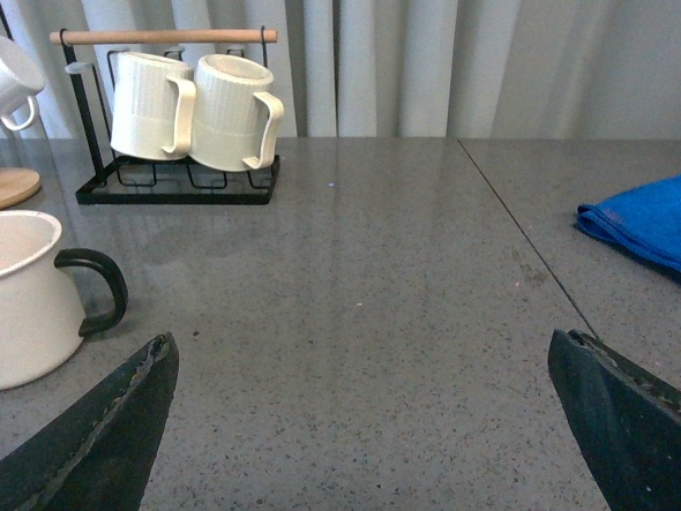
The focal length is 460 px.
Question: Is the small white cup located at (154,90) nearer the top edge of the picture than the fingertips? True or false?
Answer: True

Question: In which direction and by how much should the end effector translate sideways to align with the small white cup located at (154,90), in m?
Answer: Left 0.167m

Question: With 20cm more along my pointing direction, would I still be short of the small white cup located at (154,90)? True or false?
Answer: True

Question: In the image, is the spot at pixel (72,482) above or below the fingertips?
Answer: Below

